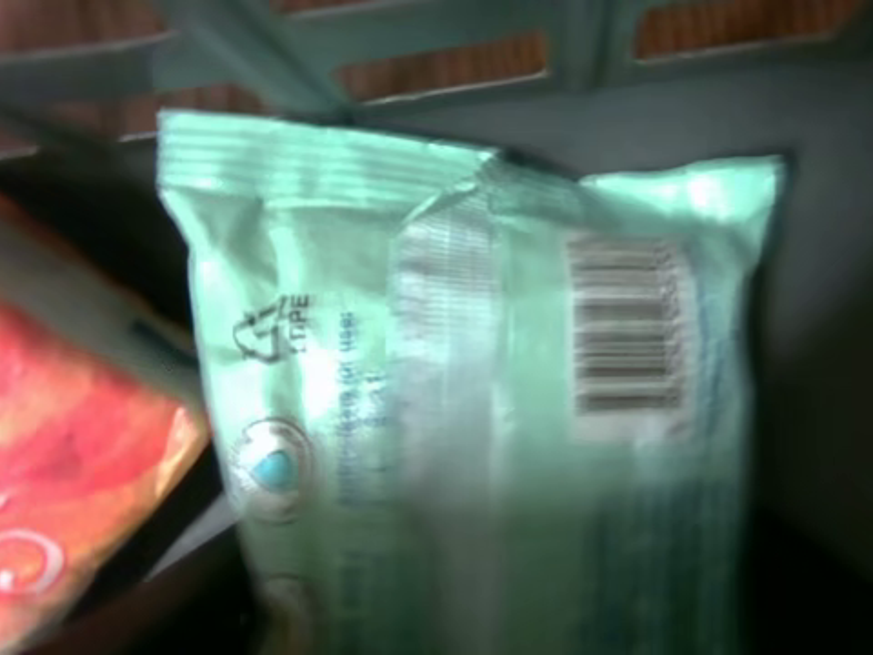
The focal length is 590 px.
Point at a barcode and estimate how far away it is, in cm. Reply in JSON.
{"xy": [633, 299], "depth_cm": 7.2}
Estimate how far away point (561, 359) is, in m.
0.070
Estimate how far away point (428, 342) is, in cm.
6.9
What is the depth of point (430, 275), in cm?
7.1
